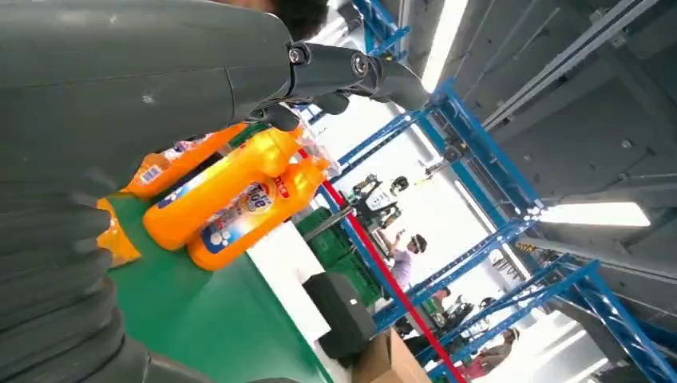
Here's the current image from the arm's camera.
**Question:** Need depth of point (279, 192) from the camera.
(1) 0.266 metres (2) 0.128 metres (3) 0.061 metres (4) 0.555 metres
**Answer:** 4

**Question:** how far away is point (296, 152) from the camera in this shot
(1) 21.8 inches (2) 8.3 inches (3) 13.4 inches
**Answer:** 1

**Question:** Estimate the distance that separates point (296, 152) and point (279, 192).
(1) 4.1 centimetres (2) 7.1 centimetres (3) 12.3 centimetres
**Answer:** 2

